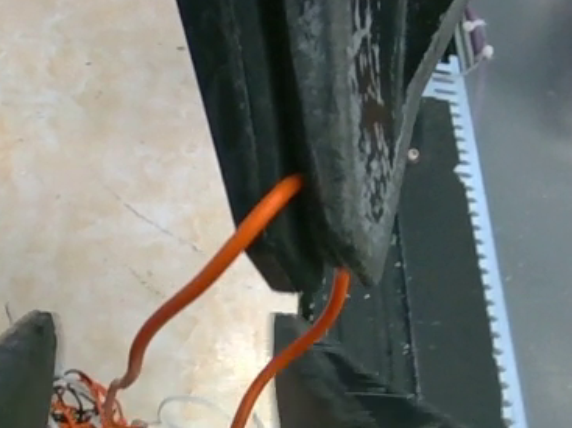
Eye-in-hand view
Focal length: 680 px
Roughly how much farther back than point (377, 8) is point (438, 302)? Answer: 36.6 cm.
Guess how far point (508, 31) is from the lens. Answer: 60.5 cm.
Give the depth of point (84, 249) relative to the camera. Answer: 40.2 cm.
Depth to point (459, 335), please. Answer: 43.9 cm.
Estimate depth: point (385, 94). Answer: 8.3 cm.
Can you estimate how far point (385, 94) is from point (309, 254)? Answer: 2.1 cm.
